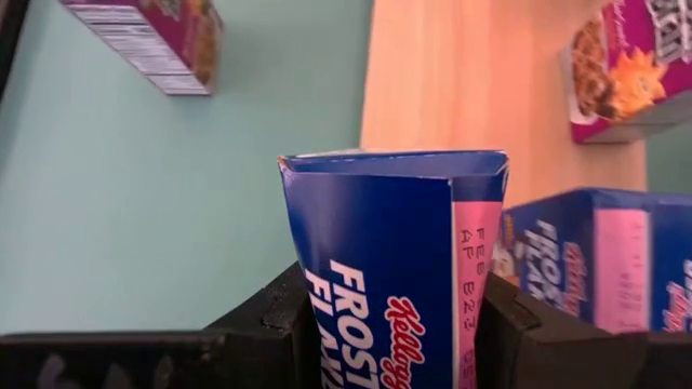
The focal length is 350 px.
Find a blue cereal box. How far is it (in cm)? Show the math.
Pixel: (395, 212)
Endpoints: (303, 270), (488, 270)
Apparent size = 488 − 303 = 185 px
Physical size ≈ 3.4 cm
Depth = focal length × physical size ÷ apparent size = 350 × 3.4 ÷ 185 = 6.4 cm
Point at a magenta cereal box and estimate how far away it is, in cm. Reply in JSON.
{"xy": [164, 32], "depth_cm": 21.8}
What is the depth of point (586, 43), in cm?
22.6
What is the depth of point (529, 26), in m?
0.264
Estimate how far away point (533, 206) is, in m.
0.149
